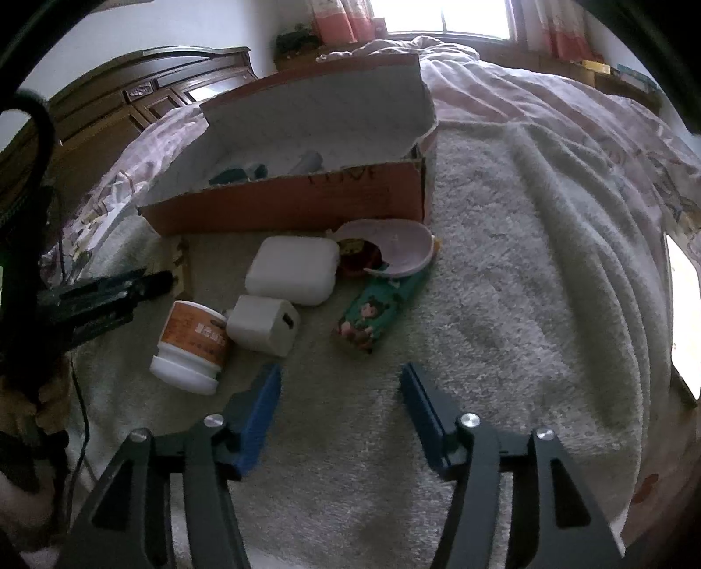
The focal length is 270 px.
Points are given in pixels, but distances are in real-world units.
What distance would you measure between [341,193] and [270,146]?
0.689ft

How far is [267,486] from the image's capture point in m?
0.107

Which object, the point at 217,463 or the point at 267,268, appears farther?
the point at 267,268

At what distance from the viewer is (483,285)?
13.5 cm

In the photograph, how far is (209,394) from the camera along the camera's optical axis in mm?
126

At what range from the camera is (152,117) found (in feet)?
2.469

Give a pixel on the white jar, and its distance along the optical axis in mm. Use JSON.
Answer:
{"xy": [191, 346], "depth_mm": 120}

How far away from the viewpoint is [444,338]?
126 mm

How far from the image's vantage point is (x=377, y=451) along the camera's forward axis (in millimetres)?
107

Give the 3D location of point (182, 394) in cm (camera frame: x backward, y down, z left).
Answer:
(-14.5, 6.1, 10.1)

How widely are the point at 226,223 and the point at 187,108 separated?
2.434ft

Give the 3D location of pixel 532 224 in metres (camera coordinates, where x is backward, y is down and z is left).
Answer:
(-0.147, -0.052, -0.135)

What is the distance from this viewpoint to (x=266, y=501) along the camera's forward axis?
4.03 inches

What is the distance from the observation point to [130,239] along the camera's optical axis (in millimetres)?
241

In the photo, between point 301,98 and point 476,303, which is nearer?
point 476,303

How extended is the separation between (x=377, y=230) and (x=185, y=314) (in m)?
0.119

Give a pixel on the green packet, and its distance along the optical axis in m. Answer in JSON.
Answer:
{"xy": [377, 313], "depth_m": 0.131}

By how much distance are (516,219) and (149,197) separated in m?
0.348

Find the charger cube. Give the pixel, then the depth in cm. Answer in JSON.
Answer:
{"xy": [263, 324], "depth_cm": 12.7}
